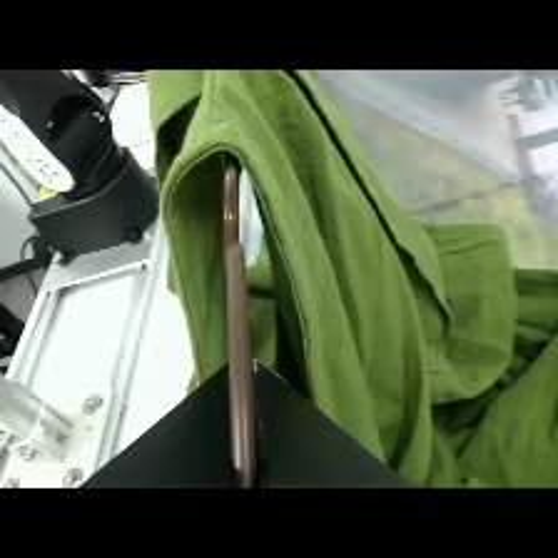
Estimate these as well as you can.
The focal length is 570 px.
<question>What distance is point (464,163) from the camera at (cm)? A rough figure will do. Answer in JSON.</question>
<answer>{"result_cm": 55}</answer>
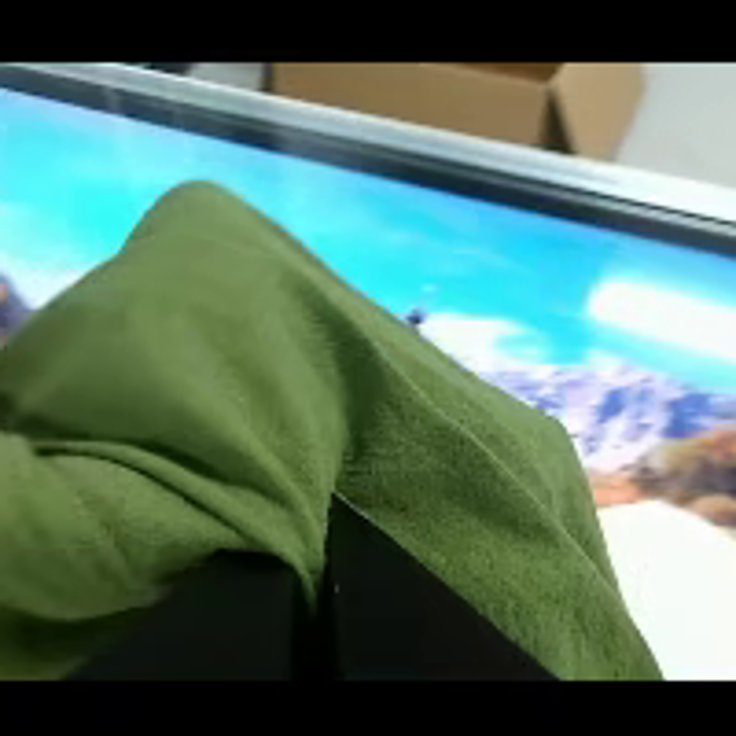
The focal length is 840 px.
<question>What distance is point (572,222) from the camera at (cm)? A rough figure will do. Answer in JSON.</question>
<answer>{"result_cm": 106}</answer>
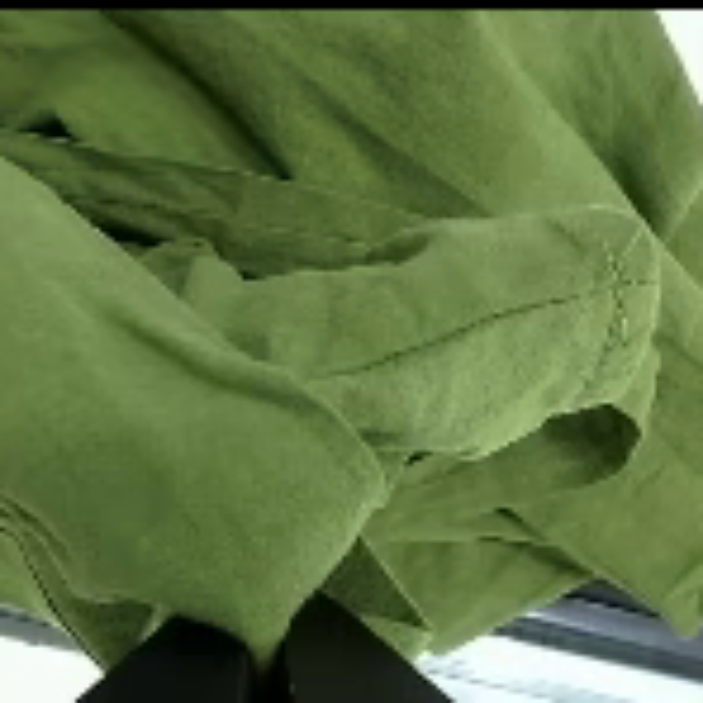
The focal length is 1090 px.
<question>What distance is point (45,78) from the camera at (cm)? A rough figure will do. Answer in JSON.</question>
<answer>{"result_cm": 34}</answer>
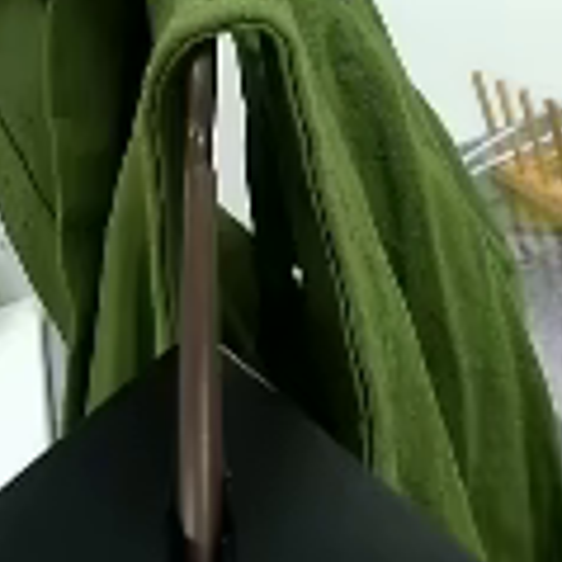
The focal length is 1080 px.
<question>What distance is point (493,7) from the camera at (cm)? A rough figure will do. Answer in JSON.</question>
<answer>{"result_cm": 104}</answer>
